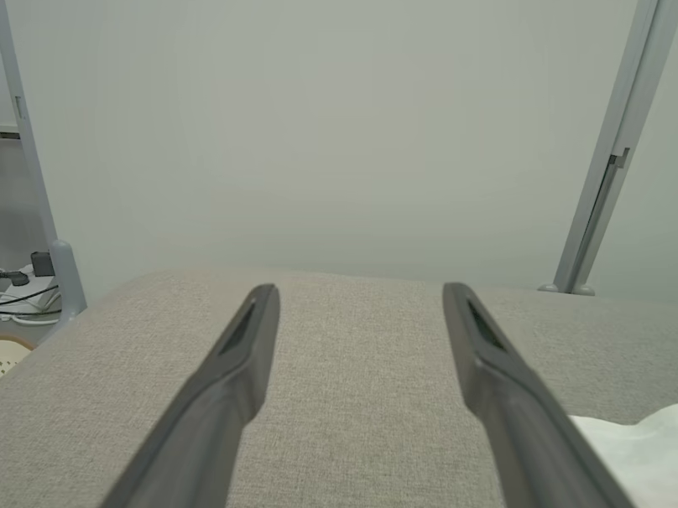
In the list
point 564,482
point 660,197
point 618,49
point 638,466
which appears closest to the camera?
point 564,482

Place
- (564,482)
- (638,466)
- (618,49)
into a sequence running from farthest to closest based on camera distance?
(618,49)
(638,466)
(564,482)

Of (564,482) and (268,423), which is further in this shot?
(268,423)

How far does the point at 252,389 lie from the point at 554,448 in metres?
0.054

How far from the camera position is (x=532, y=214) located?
711 millimetres

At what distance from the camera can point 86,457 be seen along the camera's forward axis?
0.251 m

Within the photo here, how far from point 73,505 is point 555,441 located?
264 mm

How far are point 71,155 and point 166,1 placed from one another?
0.324m

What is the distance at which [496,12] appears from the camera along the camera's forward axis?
1.949 ft

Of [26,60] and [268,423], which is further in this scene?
[26,60]

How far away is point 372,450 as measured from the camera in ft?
0.821

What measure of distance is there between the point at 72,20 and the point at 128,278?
0.462m

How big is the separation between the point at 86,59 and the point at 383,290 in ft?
2.051

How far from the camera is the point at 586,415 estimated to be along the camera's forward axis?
10.76 inches

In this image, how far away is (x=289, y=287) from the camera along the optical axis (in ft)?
1.472

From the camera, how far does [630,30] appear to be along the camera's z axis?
58.0 cm

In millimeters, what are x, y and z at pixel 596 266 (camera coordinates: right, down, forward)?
(492, 25, 746)

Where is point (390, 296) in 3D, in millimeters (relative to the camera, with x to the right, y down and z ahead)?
(55, 46, 438)

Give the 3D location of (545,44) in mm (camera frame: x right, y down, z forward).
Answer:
(312, -319, 601)

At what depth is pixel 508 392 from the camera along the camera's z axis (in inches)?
2.72

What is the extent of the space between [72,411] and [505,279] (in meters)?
0.698

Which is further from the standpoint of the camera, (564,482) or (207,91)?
(207,91)

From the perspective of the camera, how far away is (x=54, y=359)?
13.68 inches
